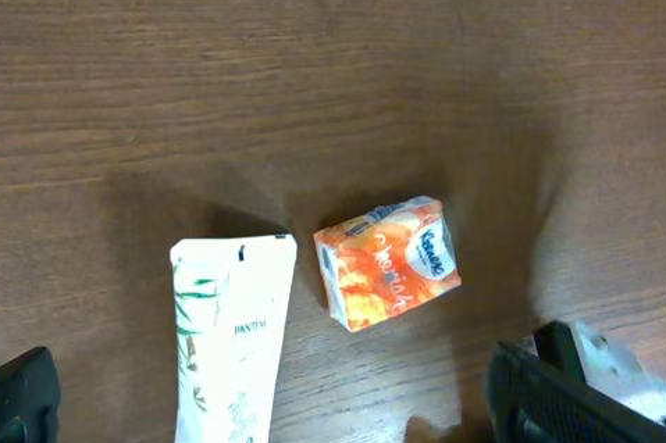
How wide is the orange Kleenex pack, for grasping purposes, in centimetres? 7.6
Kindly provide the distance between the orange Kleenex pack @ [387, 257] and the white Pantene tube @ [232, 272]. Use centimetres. 8.3
